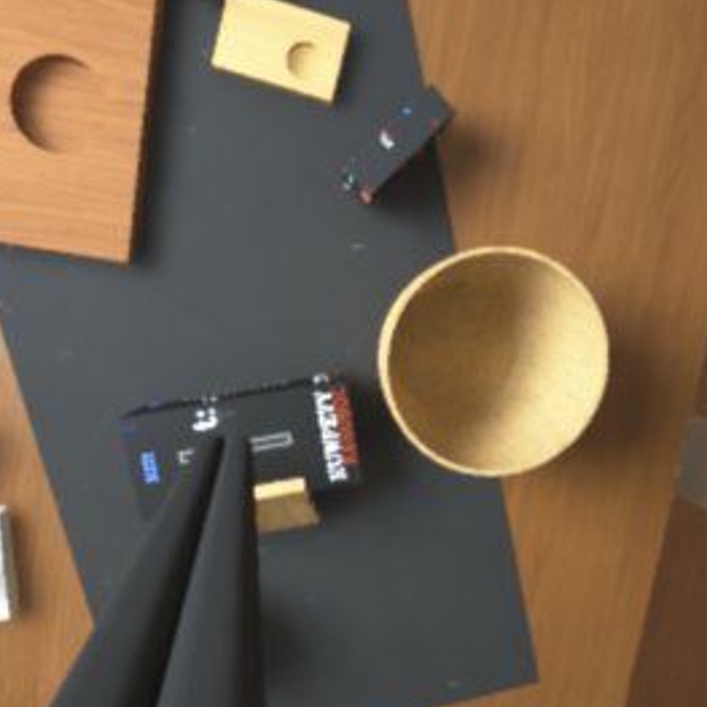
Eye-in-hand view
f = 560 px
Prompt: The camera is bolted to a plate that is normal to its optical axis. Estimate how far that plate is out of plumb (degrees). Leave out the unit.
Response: 84

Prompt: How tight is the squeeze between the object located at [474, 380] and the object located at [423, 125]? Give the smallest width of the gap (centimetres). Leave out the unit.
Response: 5

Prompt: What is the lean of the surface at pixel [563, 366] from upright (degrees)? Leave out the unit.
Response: 7

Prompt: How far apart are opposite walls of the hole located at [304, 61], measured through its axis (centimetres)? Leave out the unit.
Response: 2

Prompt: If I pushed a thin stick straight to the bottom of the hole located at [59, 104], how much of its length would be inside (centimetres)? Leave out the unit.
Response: 1

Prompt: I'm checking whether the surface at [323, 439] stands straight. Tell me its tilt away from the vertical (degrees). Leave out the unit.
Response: 90

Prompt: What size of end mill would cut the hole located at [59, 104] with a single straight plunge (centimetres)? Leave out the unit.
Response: 5

